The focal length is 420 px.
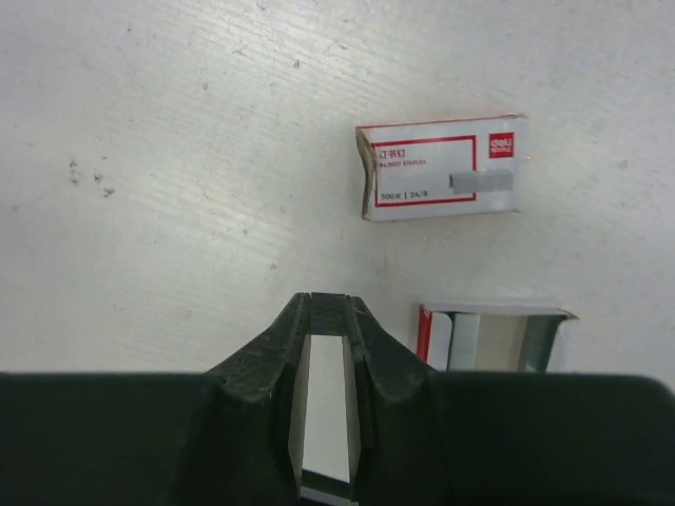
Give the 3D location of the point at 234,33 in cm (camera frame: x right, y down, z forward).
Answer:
(-4.1, -8.9, 16.7)

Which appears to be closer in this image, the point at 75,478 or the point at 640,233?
the point at 75,478

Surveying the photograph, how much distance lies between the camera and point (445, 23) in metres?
0.17

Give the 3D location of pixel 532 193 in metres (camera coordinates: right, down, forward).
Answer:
(0.087, -0.026, 0.184)

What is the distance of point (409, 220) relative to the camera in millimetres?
188

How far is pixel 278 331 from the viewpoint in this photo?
0.10 metres

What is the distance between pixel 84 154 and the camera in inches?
7.17

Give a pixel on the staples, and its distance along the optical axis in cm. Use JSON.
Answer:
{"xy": [330, 313], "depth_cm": 14.6}

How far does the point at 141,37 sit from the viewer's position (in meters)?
0.17

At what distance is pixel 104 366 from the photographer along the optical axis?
0.21m

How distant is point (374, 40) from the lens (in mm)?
167

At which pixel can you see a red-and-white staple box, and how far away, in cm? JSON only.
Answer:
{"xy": [443, 181], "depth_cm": 17.1}

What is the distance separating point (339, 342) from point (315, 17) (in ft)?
0.48

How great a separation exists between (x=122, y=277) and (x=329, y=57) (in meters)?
0.14

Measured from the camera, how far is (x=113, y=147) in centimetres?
18.1

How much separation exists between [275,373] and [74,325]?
0.18 meters

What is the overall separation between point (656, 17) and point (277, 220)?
174mm

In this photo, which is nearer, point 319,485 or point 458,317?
point 458,317

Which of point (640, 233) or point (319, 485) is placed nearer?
point (640, 233)
